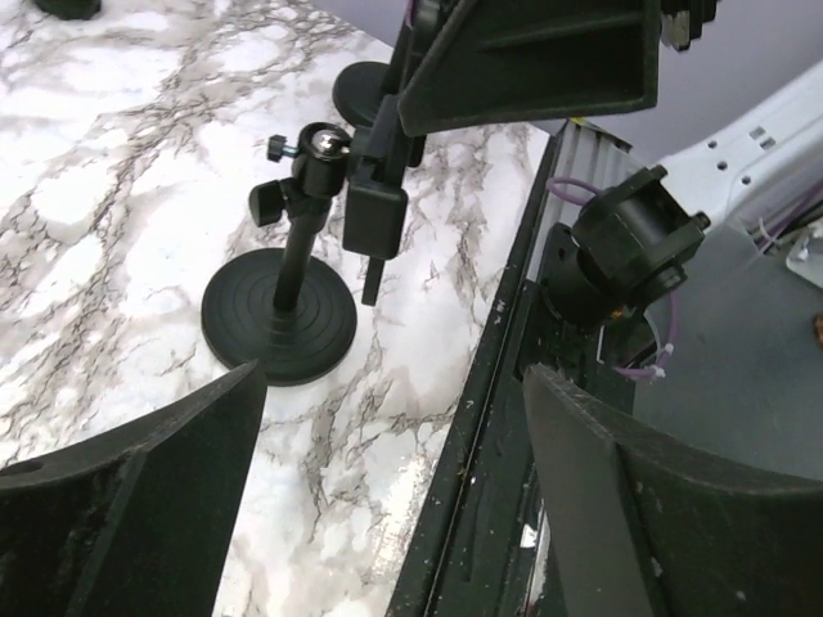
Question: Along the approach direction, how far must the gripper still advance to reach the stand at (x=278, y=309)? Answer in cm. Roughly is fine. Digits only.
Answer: 15

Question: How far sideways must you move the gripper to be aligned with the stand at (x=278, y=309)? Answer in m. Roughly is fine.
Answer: 0.09 to the left

